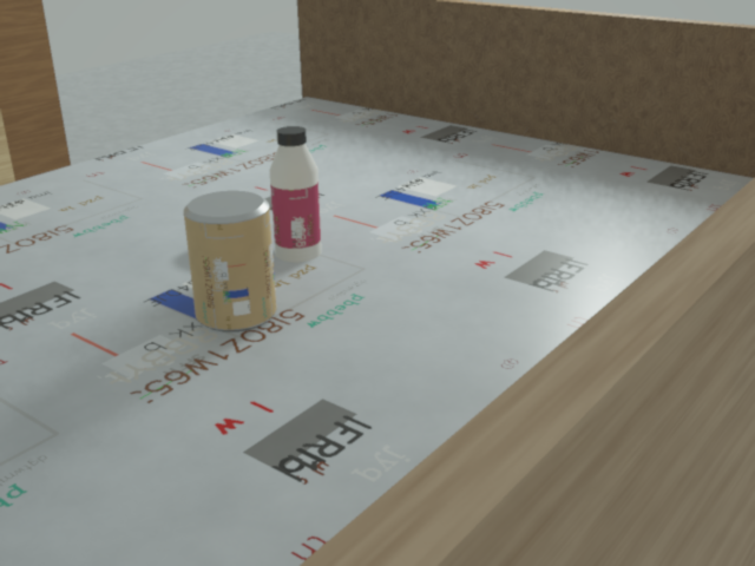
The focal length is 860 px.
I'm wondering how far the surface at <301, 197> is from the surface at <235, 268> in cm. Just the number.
16.2

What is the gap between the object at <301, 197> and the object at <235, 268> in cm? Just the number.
8.8

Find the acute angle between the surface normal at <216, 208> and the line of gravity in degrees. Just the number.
0

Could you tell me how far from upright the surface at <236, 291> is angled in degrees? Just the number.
0

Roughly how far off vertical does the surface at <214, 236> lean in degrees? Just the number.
0

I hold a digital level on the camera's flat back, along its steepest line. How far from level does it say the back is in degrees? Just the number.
64

